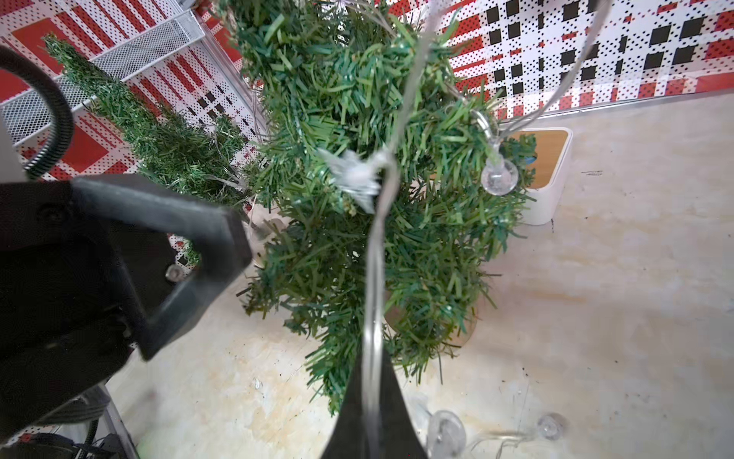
Question: How wide does the round bulb seen at (498, 177) measure? A rough figure will do.
Answer: roughly 2 cm

Question: The round bulb seen at (498, 177) is how far from the camera? A rough figure will do.
Answer: roughly 13 cm

